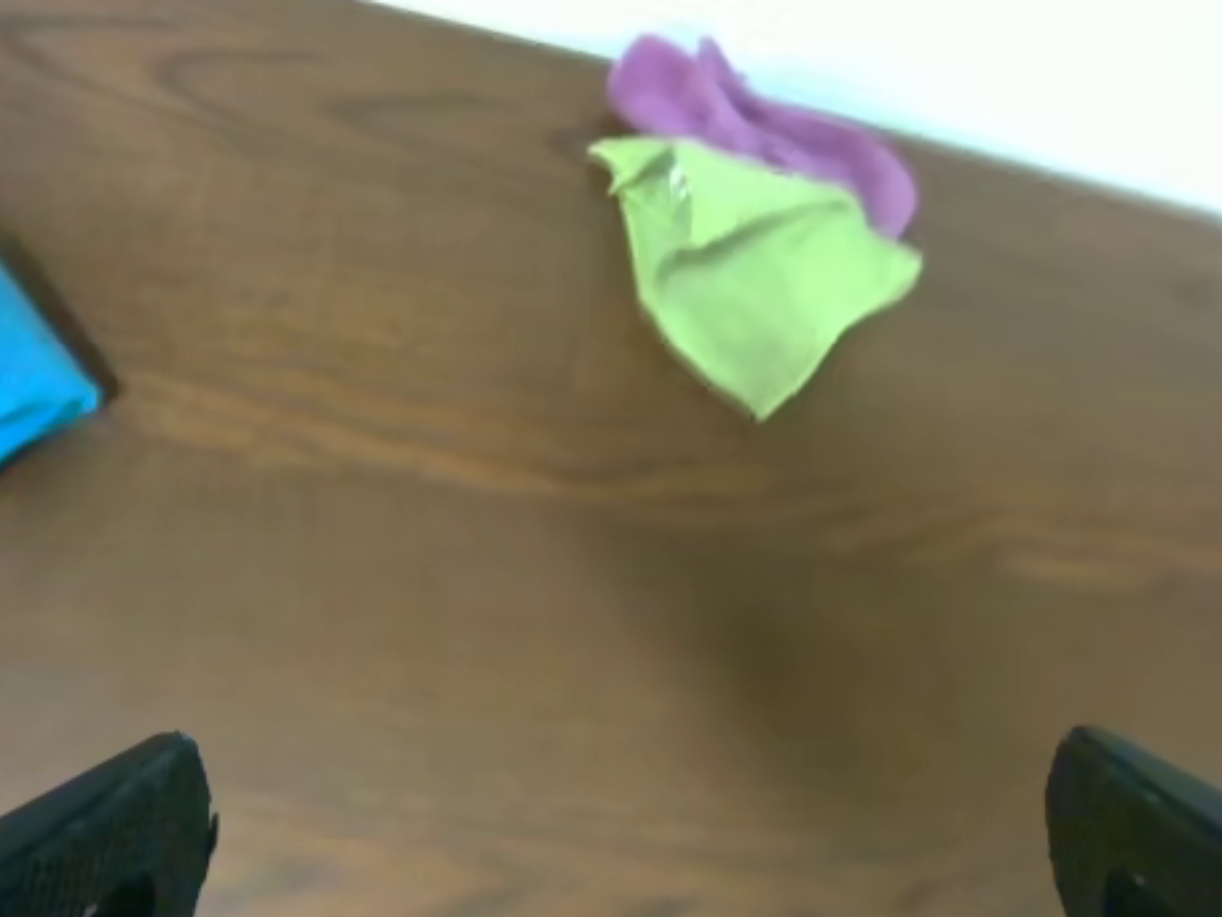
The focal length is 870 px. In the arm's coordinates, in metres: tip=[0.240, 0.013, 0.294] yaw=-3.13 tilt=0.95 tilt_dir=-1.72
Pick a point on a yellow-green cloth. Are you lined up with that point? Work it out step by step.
Yellow-green cloth: at (767, 269)
Spot straight below the gripper: (450, 908)
Gap right in the image ≈ 0.143 m
Gap up in the image ≈ 0.327 m
Image right, in the arm's axes = (cos(yaw), sin(yaw)) = (cos(-3.13), sin(-3.13)) = (-1.000, -0.012)
Image up, in the arm's axes = (-sin(yaw), cos(yaw)) = (0.012, -1.000)
Move = gap right × image right + gap up × image up = 0.143 × (-1.000, -0.012) + 0.327 × (0.012, -1.000) = (-0.139, -0.329) m
New position = tip + move = (0.240, 0.013) + (-0.139, -0.329) = (0.101, -0.316) m
Distance to move = √((-0.139)² + (-0.329)²) = 0.357 m
Lined up (within 0.02 m)? 0.357 ≥ 0.02, so no
